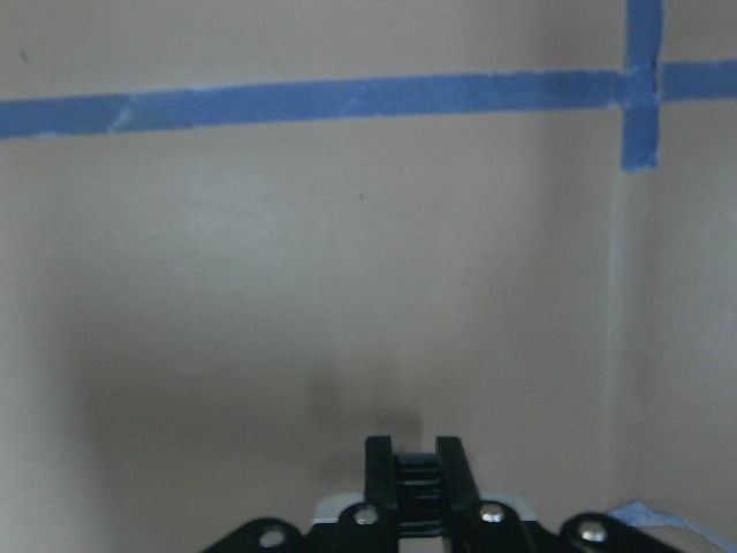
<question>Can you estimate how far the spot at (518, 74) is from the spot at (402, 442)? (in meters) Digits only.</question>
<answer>0.111</answer>
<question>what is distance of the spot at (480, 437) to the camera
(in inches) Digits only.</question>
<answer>6.4</answer>
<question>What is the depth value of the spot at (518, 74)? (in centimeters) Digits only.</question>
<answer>14.3</answer>
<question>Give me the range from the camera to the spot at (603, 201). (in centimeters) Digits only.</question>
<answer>14.9</answer>
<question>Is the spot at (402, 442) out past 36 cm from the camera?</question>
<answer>no</answer>
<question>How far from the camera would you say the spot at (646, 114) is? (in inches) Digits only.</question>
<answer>5.7</answer>
